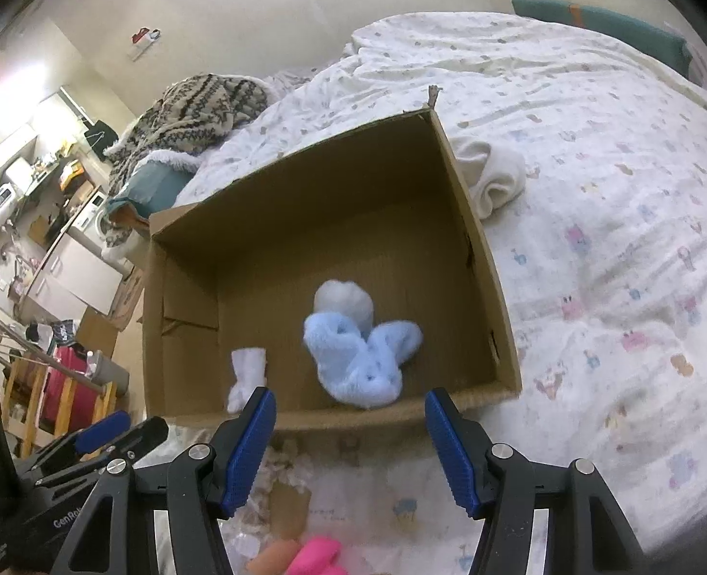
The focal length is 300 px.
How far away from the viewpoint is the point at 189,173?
66.6 centimetres

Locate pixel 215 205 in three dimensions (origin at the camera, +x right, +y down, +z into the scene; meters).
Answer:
(-0.120, -0.075, 0.235)

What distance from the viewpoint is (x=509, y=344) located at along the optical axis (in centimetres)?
12.5

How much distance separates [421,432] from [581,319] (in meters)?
0.162

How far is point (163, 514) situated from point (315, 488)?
0.220 m

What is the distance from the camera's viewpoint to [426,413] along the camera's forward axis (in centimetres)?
10.6

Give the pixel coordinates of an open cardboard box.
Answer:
(489,291)

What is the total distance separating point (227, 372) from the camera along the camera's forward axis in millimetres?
296

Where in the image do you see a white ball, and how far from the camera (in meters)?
[344, 302], 0.204 meters

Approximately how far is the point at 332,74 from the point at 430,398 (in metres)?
1.058

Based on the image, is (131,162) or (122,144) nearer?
(131,162)

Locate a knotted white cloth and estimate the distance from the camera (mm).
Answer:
(246,372), 267 mm

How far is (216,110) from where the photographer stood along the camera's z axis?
73.4 centimetres

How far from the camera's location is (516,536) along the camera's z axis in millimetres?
40

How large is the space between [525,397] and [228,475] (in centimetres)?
18.8

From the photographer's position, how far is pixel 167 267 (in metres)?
0.269

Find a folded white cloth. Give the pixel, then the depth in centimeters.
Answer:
(492, 176), 24.5 centimeters

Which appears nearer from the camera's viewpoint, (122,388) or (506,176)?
(506,176)

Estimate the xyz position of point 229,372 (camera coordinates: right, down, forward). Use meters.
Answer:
(-0.135, 0.090, 0.296)

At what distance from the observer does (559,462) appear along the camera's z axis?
13.0cm

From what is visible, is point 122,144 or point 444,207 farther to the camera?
point 122,144
